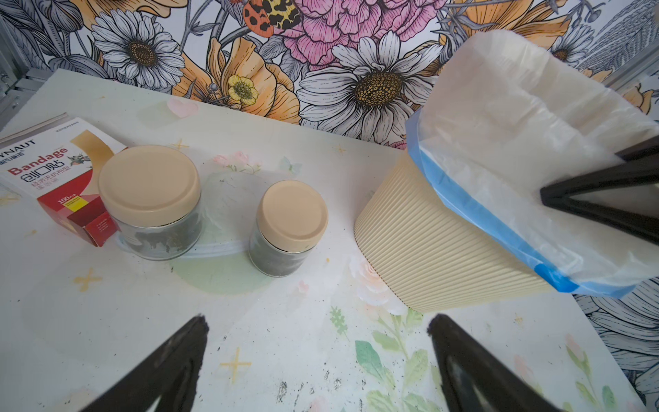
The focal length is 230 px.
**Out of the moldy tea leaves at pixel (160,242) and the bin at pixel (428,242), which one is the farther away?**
the bin

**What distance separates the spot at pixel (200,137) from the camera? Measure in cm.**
roughly 41.0 centimetres

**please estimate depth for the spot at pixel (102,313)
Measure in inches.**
roughly 9.4 inches

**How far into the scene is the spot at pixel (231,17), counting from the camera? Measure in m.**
roughly 0.373 metres

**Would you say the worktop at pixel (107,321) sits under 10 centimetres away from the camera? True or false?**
false

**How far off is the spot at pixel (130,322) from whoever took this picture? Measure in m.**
roughly 0.243 metres

